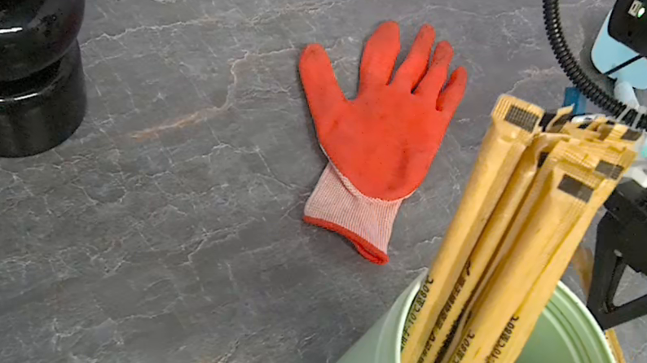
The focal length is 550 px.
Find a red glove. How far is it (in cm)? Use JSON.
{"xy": [377, 134], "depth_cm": 43.6}
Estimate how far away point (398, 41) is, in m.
0.489
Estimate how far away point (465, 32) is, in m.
0.537
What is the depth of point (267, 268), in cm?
37.4
